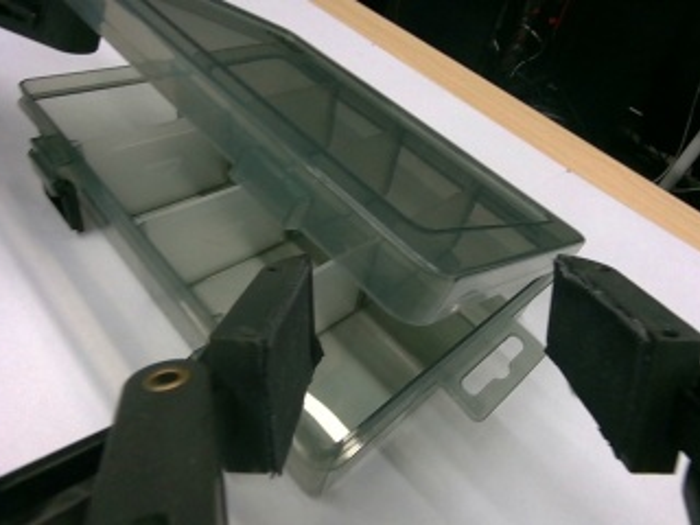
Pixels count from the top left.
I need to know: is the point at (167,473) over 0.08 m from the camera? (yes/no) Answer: No.
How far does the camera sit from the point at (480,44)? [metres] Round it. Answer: ~1.43 m.
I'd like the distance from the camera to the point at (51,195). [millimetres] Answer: ~204 mm.
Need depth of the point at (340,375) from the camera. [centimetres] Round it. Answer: ~18 cm.
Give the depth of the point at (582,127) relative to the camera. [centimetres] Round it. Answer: ~169 cm.
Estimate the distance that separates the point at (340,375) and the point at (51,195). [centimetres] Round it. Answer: ~14 cm.
